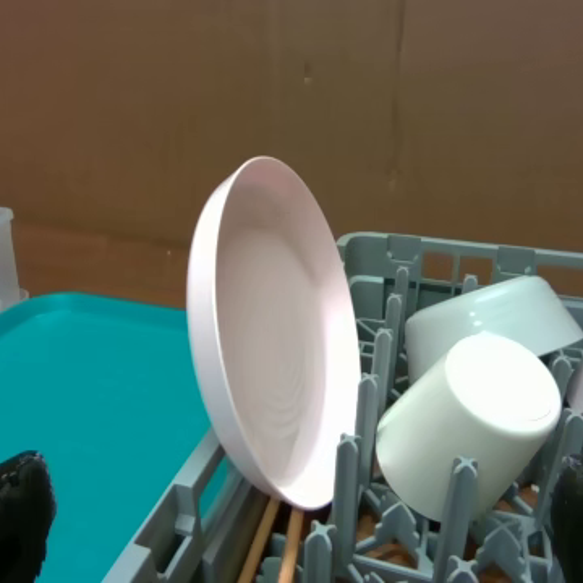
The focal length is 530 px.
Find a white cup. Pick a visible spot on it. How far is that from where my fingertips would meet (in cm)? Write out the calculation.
Where the fingertips would meet: at (298, 482), depth ≈ 9.5 cm
White cup: at (478, 410), depth ≈ 22.9 cm
Forward = object depth - fingertip depth = 22.9 - 9.5 = 13.4 cm
Right of the fingertips ≈ 7.8 cm
Down from the fingertips ≈ 1.8 cm
Straight-line distance = √(forward² + right² + down²) = √(13.4² + 7.8² + 1.8²) = 15.6 cm
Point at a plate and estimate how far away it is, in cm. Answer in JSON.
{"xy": [274, 339], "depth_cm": 30.2}
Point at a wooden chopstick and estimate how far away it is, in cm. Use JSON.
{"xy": [263, 533], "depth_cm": 26.8}
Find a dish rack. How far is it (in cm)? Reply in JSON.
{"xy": [187, 548], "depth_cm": 20.4}
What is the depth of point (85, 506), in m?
0.32
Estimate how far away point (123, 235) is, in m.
0.78
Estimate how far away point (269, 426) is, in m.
0.27
